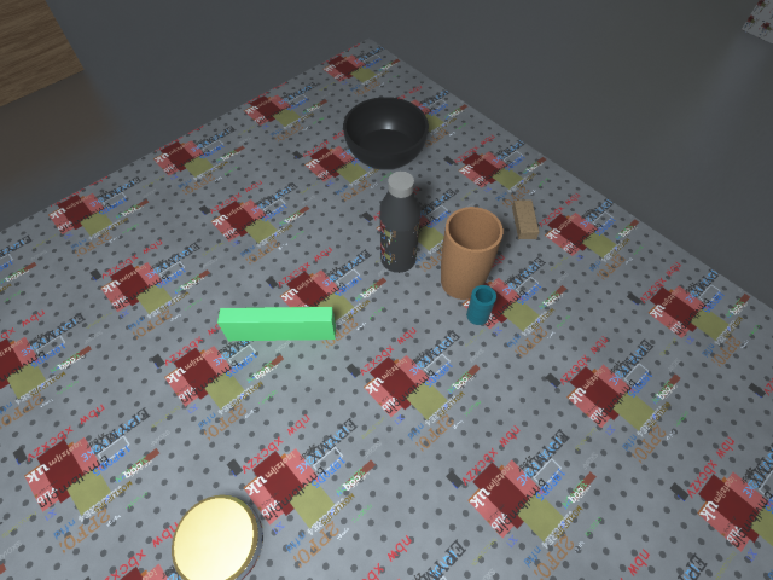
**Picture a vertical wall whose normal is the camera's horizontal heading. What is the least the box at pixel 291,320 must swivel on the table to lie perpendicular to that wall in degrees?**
89

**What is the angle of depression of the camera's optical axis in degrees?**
58

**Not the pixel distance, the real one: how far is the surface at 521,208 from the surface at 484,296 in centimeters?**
17.7

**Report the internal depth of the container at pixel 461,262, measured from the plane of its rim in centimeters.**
11.4

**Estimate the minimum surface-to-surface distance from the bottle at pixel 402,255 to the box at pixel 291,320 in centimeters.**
11.2

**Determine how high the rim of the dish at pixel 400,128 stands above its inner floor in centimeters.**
4.7

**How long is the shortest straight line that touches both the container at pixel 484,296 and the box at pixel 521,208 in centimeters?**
12.9

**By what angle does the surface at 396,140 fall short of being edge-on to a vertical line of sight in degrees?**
90

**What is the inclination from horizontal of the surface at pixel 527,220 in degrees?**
0

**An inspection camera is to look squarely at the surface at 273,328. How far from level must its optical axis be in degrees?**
1

